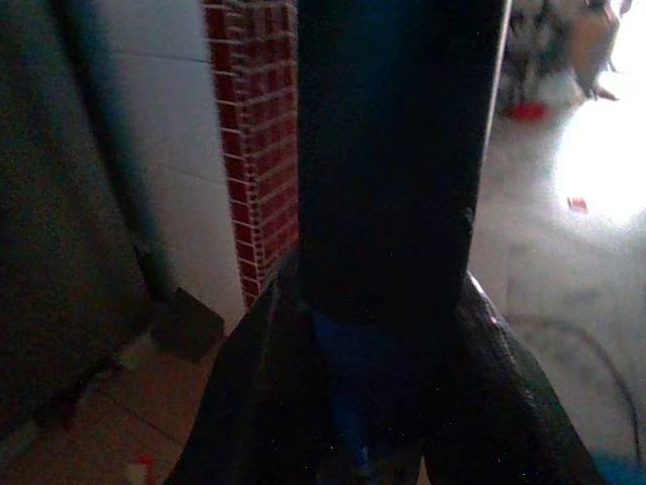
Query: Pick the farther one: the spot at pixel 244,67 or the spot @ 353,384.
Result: The spot at pixel 244,67
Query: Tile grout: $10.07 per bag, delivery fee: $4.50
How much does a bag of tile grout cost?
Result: $10.07 per bag
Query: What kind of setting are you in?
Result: A dim room with a tiled floor
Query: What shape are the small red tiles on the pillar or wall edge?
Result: They are rectangular.
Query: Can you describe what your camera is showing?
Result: A large dark gripper-like shape fills the middle of a dim view, with white and red tiled wall on the left and a pale floor in bright light on the right.
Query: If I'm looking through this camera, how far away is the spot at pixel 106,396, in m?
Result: ~0.970 m
